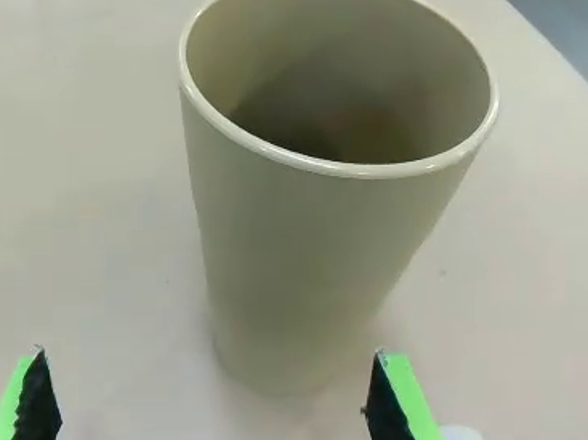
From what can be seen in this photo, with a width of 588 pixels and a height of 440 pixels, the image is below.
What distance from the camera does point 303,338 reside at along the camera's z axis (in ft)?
0.65

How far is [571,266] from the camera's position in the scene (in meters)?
0.32

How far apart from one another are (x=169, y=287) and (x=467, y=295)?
0.15m

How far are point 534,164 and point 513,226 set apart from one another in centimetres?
6.1

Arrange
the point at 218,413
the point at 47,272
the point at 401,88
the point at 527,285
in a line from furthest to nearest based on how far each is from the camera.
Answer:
1. the point at 527,285
2. the point at 47,272
3. the point at 218,413
4. the point at 401,88

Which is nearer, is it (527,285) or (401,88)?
(401,88)

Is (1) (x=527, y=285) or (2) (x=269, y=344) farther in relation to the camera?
(1) (x=527, y=285)

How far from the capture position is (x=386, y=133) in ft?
0.70

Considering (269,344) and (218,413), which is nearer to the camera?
(269,344)

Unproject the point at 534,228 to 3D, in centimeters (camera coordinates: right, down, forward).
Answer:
(14.6, 0.6, 33.2)

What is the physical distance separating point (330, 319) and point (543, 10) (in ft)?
8.27

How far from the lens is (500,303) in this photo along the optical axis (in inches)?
11.70

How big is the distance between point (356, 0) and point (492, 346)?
0.19 metres

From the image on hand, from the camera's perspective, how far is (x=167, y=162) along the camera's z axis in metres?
0.33

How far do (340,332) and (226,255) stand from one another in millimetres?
55

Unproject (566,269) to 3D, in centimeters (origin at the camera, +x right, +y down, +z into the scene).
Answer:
(16.1, 3.0, 31.6)

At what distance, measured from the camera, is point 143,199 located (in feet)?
1.02

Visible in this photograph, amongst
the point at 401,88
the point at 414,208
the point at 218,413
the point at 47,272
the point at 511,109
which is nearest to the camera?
the point at 414,208

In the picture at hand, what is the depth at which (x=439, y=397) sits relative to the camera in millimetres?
262

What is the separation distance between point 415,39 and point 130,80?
0.24 meters

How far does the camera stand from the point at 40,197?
303 millimetres

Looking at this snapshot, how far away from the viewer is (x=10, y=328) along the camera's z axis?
25.3 cm

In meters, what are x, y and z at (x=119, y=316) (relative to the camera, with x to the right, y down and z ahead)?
(-0.083, 0.047, 0.267)
